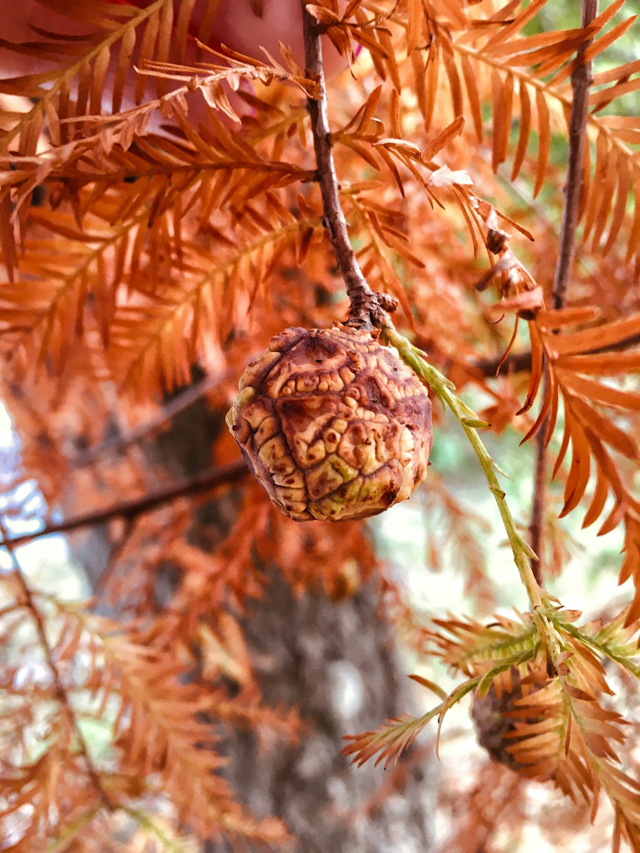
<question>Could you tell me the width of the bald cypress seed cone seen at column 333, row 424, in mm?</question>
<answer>About 26 millimetres.</answer>
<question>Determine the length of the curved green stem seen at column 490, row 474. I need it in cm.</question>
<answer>About 4.8 centimetres.</answer>
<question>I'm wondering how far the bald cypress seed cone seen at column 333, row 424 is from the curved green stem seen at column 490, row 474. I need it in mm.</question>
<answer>About 21 millimetres.</answer>
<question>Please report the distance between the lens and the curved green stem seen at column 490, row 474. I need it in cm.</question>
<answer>About 11.8 centimetres.</answer>
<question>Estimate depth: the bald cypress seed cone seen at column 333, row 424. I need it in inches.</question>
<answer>About 4.6 inches.</answer>
